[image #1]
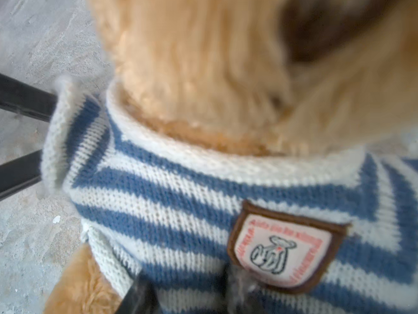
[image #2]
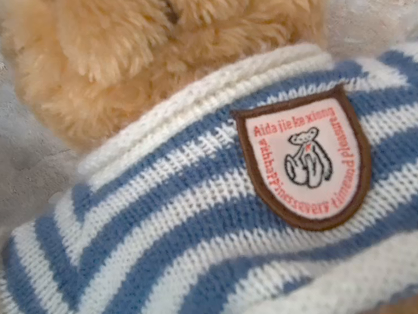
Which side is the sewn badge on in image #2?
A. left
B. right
B
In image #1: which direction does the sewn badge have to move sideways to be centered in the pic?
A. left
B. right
A
